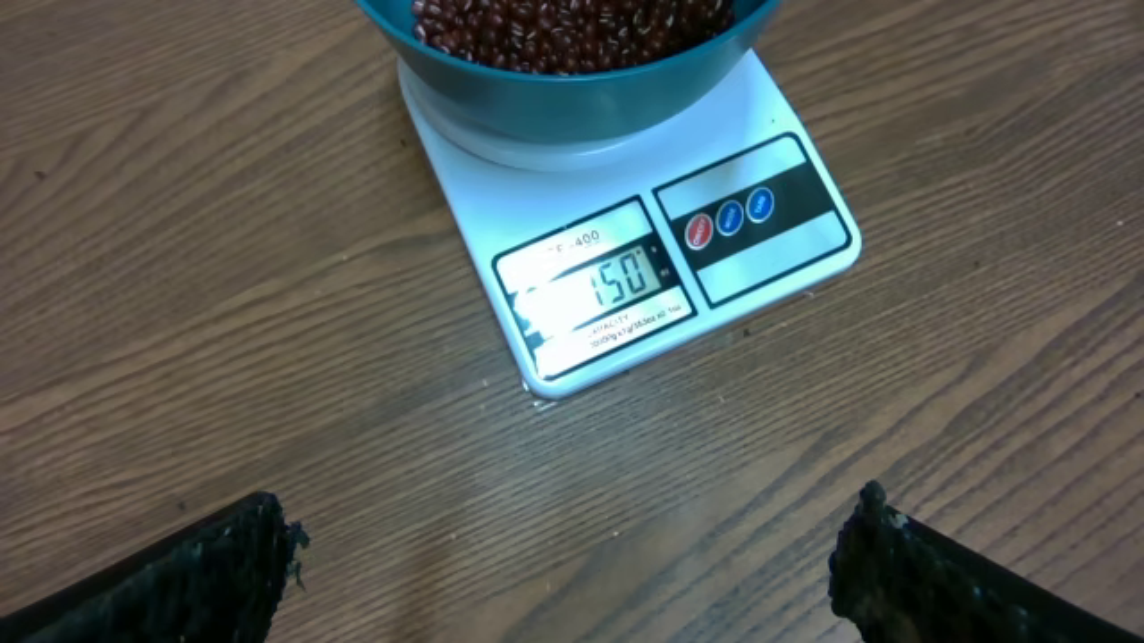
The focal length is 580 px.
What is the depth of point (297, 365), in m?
0.247
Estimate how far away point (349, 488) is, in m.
0.232
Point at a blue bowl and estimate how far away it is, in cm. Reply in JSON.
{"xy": [542, 108], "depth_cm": 18.0}
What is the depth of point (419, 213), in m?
0.266
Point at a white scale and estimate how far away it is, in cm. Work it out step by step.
Pixel: (649, 233)
Endpoints: (463, 238), (785, 102)
Size in pixels = √((785 − 463)² + (238 − 102)²) = 350 px
Actual size ≈ 15.1 cm
Depth = focal length × actual size ÷ size in pixels = 580 × 15.1 ÷ 350 = 25.0 cm
